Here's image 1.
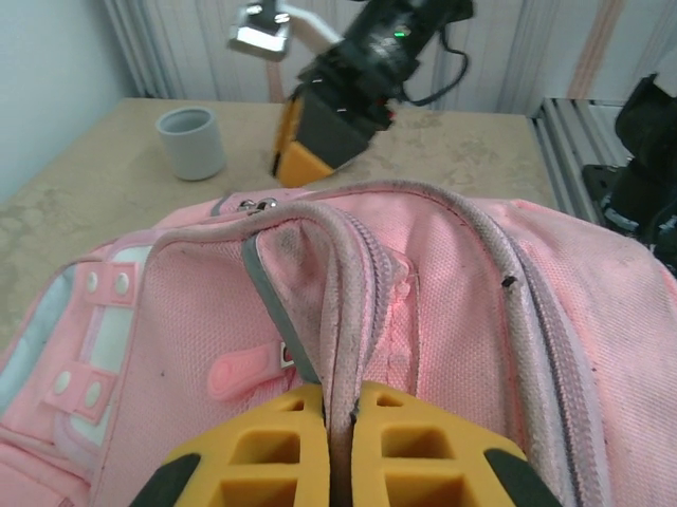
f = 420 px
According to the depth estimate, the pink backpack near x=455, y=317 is 11.6 cm from the camera.
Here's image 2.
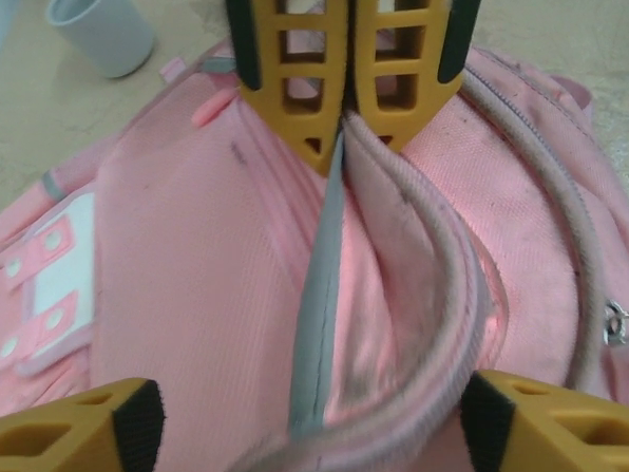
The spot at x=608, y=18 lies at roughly 29.8 cm from the camera.
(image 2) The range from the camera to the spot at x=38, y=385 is 22.0 cm.
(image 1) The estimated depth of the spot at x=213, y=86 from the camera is 79.5 cm.
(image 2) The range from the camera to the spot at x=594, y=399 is 7.4 cm.
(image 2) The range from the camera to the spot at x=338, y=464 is 7.6 cm.
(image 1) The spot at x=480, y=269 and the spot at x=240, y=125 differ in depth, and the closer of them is the spot at x=480, y=269.
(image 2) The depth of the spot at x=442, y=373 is 7.7 cm.
